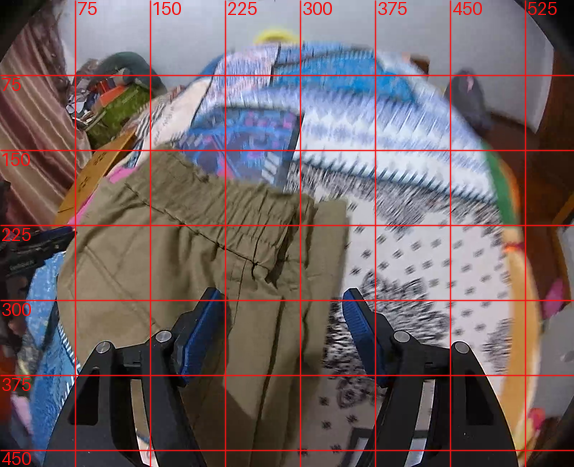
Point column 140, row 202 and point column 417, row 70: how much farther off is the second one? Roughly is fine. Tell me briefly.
Estimated 114 mm.
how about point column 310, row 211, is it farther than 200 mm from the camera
Nope.
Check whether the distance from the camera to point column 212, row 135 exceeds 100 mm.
Yep.
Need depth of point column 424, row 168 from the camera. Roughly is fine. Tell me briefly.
I'd estimate 178 mm.
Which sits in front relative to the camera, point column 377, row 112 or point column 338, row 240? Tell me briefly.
Point column 338, row 240 is closer.
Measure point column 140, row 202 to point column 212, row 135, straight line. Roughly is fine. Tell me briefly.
Roughly 117 mm in a straight line.
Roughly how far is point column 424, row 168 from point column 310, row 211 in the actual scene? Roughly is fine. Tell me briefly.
The distance is about 130 mm.
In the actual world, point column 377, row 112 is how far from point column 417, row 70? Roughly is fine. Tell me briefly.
My estimate is 242 mm.
